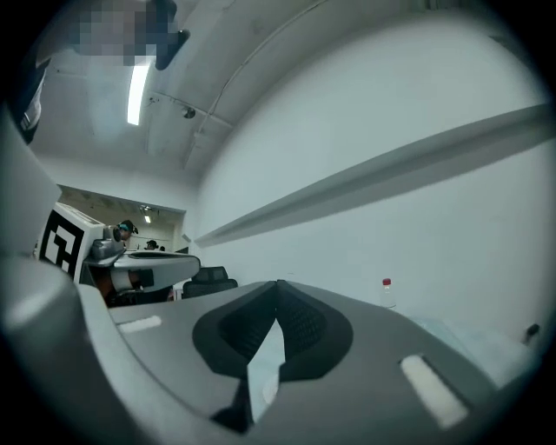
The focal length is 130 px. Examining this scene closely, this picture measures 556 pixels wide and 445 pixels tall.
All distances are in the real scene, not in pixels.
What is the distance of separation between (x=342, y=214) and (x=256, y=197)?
2.240ft

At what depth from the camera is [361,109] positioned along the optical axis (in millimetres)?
532

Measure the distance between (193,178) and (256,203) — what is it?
2912 millimetres

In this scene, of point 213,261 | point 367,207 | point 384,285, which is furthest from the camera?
point 213,261

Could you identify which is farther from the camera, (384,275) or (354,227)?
(354,227)

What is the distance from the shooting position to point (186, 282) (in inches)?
42.96

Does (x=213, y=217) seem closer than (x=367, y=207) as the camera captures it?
No

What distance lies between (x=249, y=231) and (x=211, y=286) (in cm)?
70.2

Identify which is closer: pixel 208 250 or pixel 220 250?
pixel 220 250

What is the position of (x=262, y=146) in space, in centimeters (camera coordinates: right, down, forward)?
(-14.8, -70.0, 114.8)

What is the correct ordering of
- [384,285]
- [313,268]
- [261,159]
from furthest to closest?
[261,159] → [313,268] → [384,285]

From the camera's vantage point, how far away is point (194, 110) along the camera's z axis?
132.7 cm

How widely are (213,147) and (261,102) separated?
1.415 metres

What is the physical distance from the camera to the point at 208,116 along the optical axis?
5.085 feet

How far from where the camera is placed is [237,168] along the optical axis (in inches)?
57.20

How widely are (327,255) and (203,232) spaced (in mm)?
2044

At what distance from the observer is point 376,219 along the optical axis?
0.600 metres

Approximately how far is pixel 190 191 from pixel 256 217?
2.622 m

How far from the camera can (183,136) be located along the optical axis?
82.16 inches

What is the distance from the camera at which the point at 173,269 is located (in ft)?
0.375

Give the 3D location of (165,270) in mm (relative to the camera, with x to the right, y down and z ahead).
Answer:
(-116, 52, 106)

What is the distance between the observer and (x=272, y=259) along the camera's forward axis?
1.088m

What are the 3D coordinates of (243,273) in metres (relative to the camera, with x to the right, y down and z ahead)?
(-0.379, 0.581, 1.350)
